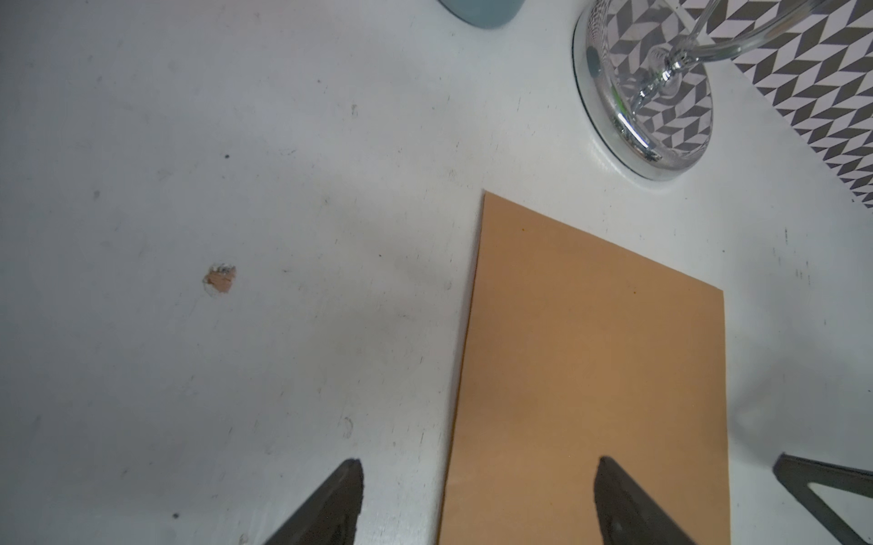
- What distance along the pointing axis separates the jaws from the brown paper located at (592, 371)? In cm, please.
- 9.6 cm
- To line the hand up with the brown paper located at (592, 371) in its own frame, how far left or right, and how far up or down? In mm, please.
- 91 mm to the right / 51 mm down
